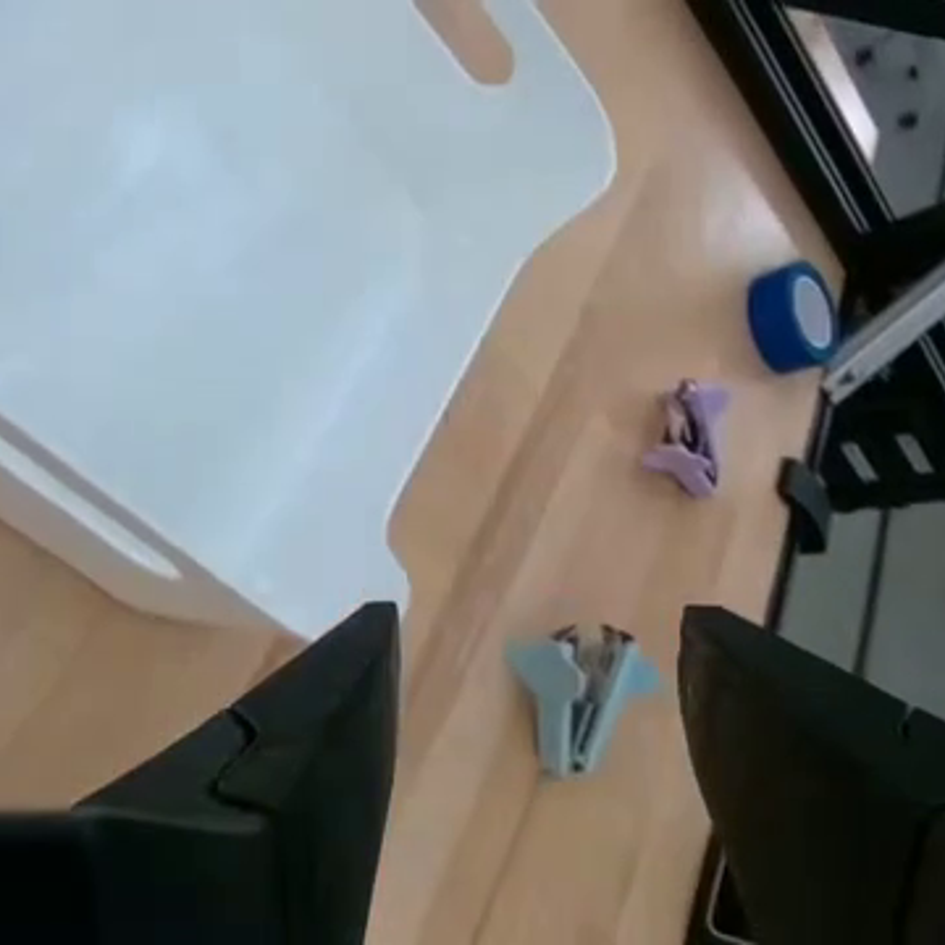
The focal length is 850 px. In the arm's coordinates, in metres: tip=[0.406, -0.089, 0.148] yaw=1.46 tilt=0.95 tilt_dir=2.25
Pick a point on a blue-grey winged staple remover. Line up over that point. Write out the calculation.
Blue-grey winged staple remover: pixel (584, 699)
Spot straight below the gripper: (82, 671)
Offset right in the image ≈ 0.172 m
Offset up in the image ≈ -0.006 m
Image right, in the arm's axes = (cos(yaw), sin(yaw)) = (cos(1.46), sin(1.46)) = (0.111, 0.994)
Image up, in the arm's axes = (-sin(yaw), cos(yaw)) = (-0.994, 0.111)
Move = offset right × image right + offset up × image up = 0.172 × (0.111, 0.994) + (-0.006) × (-0.994, 0.111) = (0.025, 0.170) m
New position = tip + move = (0.406, -0.089) + (0.025, 0.170) = (0.431, 0.081) m
Length of the move = √(0.025² + 0.170²) = 0.172 m
Lined up before the move (within 0.02 m)? 0.172 ≥ 0.02, so no
